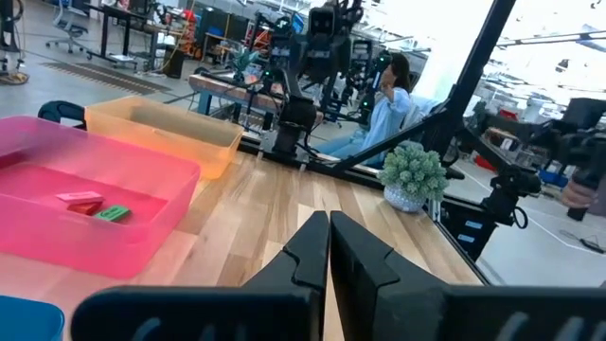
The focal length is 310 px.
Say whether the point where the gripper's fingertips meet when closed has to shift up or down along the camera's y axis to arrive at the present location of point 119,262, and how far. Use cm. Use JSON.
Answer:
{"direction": "down", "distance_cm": 6.7}

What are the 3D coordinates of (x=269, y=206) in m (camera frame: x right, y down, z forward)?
(-0.062, 0.058, 0.533)

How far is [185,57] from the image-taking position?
14.542ft

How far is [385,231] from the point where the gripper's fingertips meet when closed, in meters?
0.496

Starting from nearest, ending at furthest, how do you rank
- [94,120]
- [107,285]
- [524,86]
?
1. [107,285]
2. [94,120]
3. [524,86]

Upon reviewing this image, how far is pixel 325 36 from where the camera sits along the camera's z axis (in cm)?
55.8

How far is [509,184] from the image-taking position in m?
0.802

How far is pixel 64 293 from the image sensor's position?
26.9cm

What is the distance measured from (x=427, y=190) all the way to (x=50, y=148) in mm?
656

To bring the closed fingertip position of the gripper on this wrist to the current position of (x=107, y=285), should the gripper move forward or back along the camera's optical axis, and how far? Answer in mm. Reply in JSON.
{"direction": "forward", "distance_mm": 180}

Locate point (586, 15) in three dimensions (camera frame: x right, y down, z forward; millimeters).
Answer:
(3457, -1936, 3740)

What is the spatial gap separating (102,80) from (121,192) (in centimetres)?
427.8

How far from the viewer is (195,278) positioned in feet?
1.085

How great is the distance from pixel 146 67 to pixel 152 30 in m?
0.573

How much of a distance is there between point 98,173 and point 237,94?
145.1cm

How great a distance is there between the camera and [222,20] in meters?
4.252

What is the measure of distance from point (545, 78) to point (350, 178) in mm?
4730

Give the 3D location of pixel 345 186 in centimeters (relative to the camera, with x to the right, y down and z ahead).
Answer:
(9.7, 3.1, 74.3)

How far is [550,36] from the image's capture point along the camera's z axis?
394.5 cm

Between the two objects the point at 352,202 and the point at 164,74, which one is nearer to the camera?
the point at 352,202

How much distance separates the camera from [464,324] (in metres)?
0.037

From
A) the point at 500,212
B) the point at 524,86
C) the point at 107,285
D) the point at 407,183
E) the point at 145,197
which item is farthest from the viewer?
the point at 524,86

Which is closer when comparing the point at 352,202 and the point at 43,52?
the point at 352,202

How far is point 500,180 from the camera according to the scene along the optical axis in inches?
32.48

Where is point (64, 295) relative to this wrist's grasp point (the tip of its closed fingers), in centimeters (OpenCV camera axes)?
(-22.2, 8.8, 15.8)

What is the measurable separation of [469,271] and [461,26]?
4417 mm
